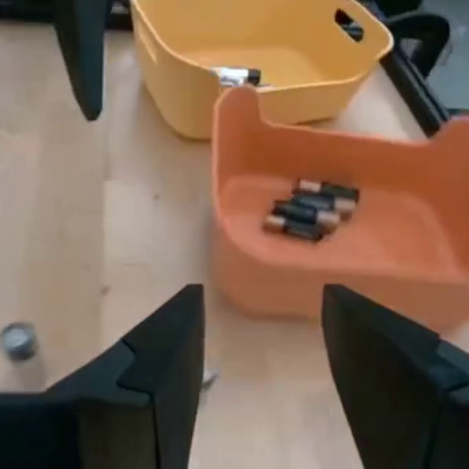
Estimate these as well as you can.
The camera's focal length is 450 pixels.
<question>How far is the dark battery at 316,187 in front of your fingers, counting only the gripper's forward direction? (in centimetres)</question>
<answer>22.2cm ahead.</answer>
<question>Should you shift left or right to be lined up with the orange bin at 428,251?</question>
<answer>For the orange bin at 428,251, it's right.</answer>
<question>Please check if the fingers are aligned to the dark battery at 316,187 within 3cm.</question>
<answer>No.</answer>
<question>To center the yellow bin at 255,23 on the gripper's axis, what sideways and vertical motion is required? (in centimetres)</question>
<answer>In the gripper frame, pointing the fingers straight at the yellow bin at 255,23 calls for a shift of 2.0cm right and 9.0cm up.</answer>
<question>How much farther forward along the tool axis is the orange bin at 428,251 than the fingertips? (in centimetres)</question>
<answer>About 20.2cm along the axis.</answer>
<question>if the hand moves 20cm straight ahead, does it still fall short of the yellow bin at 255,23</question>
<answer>Yes.</answer>
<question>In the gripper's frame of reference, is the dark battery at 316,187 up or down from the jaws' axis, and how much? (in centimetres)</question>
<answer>Move 3.3cm down.</answer>
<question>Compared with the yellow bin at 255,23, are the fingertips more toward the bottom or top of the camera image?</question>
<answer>The fingertips are closer to the bottom edge than the yellow bin at 255,23.</answer>
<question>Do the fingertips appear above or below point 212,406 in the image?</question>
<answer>The fingertips appear above point 212,406 in the image.</answer>
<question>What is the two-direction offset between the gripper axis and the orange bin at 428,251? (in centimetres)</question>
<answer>It's 13.9cm right and 7.6cm down in the gripper's frame.</answer>
